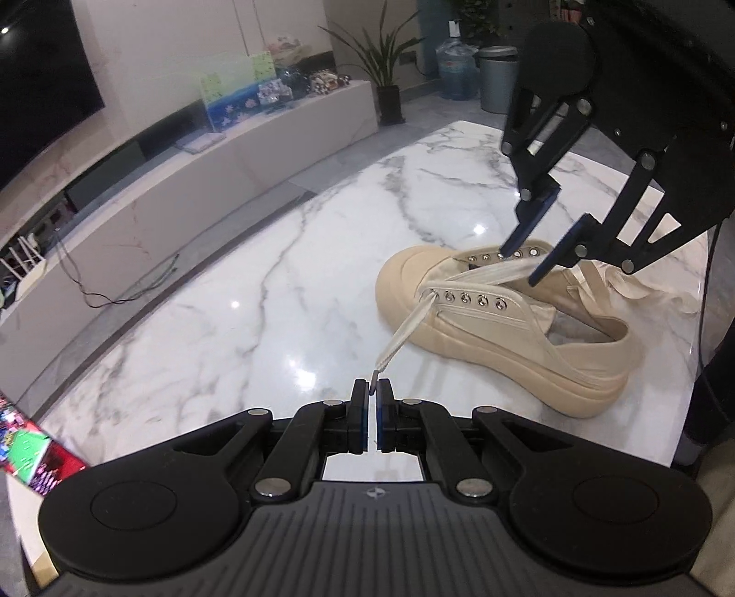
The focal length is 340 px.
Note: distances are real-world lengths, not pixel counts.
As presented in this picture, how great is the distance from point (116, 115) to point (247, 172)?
2.174ft

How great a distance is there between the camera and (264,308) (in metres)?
0.382

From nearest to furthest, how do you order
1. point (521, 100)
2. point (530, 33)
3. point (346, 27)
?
point (530, 33)
point (521, 100)
point (346, 27)

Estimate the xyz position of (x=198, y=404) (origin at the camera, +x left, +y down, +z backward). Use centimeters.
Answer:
(17.9, 10.0, -30.8)

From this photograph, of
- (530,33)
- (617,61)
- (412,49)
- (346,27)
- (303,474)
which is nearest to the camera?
(303,474)

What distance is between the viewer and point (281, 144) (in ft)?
4.384

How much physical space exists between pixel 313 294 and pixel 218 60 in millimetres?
1435

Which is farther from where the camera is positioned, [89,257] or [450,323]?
[89,257]

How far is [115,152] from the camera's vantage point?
1.029m

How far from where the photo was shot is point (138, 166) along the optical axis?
3.738ft

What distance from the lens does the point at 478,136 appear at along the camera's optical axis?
0.615 meters

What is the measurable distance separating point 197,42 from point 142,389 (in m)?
1.470

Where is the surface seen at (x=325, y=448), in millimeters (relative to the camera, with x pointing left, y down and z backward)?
(16, 47, -106)

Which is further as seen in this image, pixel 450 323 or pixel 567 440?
pixel 450 323

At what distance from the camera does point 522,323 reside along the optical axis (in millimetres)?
217

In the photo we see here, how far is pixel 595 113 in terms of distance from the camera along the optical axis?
4.49 inches

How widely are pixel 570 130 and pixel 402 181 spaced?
412 millimetres

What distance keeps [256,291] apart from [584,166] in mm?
586

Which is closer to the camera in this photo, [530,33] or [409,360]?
[530,33]

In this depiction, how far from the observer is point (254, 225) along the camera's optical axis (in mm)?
1253

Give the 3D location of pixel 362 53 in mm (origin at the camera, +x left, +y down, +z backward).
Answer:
(60, -1354, -1473)

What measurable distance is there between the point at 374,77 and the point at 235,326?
1751 millimetres

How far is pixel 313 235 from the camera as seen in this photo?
0.458 m
